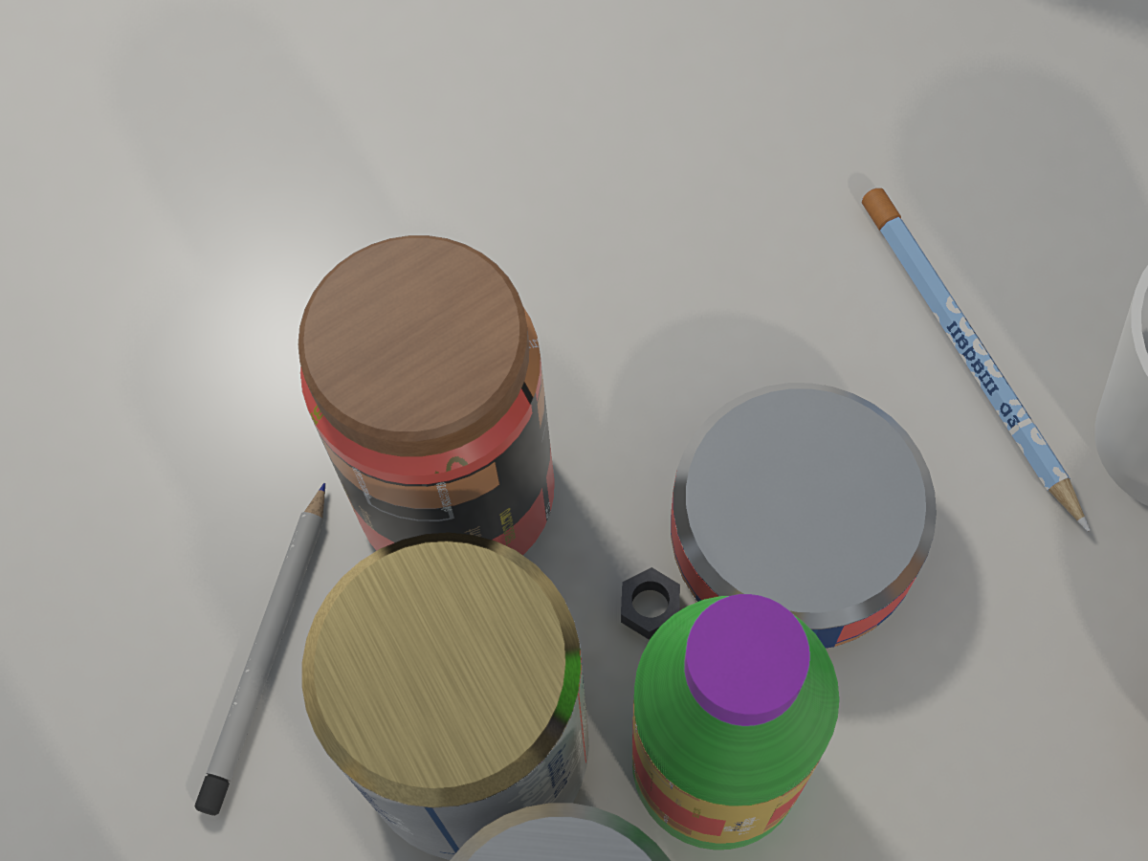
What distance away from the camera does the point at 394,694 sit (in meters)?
0.41

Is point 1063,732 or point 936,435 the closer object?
point 1063,732

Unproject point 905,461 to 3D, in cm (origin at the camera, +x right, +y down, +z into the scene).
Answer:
(10.7, 1.0, 51.0)

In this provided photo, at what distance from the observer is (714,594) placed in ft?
1.65

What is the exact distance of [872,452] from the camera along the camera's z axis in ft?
1.68

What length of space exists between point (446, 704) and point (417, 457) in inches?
2.75

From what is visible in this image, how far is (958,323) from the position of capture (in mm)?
558

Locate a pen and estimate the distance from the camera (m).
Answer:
(261,658), 0.519 m

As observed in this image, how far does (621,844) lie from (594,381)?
21.7 centimetres

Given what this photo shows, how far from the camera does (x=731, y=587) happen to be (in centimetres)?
49.6

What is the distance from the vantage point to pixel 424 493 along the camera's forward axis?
17.72 inches

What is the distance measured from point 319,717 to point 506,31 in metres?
0.32

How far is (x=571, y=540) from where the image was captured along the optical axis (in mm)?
540

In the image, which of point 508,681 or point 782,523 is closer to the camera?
point 508,681

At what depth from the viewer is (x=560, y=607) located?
41.9 cm

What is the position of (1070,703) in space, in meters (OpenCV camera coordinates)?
(0.162, 0.089, 0.513)

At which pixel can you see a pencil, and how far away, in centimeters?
[973, 352], 55.4 centimeters

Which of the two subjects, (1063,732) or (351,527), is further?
(351,527)

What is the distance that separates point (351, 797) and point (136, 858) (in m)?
0.07
